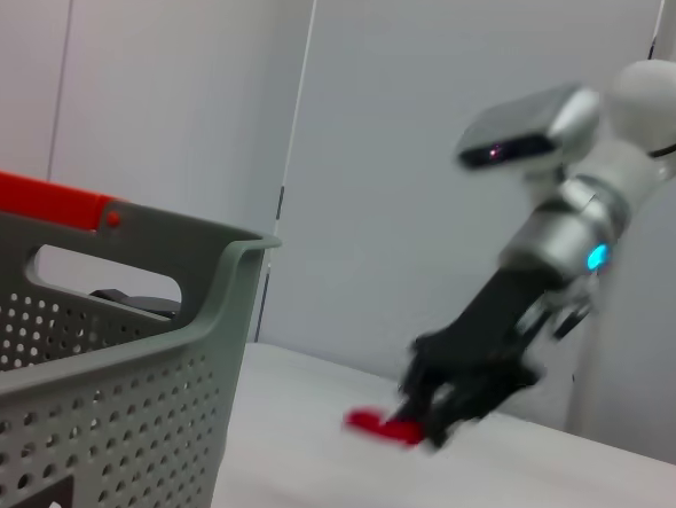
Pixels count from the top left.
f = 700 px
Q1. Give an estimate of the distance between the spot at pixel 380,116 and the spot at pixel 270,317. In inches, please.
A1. 11.6 inches

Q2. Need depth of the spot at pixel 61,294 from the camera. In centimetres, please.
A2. Approximately 43.3 centimetres.

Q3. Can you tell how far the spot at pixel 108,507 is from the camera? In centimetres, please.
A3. I'd estimate 26.4 centimetres.

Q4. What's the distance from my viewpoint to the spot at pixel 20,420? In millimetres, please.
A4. I'd estimate 211 millimetres.

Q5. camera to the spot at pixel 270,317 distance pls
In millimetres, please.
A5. About 916 millimetres.

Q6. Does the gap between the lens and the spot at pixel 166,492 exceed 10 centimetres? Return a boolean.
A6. True

